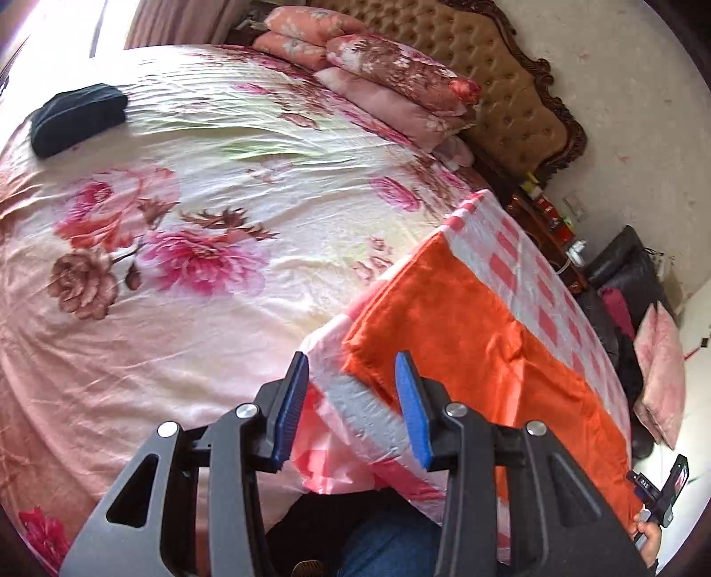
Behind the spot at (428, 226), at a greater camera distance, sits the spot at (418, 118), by 31cm.
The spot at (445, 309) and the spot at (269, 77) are 112cm apart.
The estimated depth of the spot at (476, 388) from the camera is 19cm.
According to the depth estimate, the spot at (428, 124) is 91cm from the camera.
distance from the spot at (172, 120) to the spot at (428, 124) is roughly 90cm
